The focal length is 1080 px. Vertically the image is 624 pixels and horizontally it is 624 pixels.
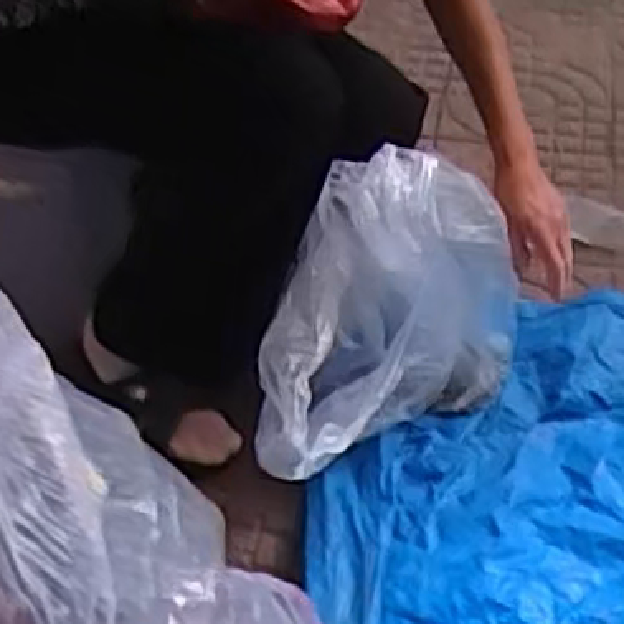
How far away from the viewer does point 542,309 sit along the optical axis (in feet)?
3.96

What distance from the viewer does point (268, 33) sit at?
0.85 meters

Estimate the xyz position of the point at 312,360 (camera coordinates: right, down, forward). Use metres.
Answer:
(0.002, 0.042, 0.921)

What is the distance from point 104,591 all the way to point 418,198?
1.344 ft

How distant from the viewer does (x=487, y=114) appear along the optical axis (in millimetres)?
1039

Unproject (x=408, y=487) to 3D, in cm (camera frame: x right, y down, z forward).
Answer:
(9.3, 16.8, 102.8)

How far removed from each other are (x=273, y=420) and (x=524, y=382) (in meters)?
0.29

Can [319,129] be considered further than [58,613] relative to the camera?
Yes

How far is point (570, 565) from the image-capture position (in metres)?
0.99

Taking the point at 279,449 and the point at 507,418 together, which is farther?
the point at 507,418

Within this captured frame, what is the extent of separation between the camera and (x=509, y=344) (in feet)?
3.86

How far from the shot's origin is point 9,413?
0.81 m

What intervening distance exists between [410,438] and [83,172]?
0.41 m

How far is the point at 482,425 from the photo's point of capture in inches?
43.44

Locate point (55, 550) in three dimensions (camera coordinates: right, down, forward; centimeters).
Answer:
(-18.3, 17.1, 78.6)

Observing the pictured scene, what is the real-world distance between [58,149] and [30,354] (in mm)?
289

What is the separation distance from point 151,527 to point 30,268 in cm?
39.6

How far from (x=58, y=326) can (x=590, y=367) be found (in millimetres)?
573

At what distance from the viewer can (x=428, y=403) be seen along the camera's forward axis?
3.455ft

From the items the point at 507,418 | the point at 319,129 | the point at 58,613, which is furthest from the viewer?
the point at 507,418

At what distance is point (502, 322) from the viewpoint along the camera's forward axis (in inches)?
46.16

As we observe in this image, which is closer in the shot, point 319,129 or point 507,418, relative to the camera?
point 319,129

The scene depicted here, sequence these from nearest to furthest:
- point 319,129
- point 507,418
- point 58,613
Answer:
point 58,613
point 319,129
point 507,418
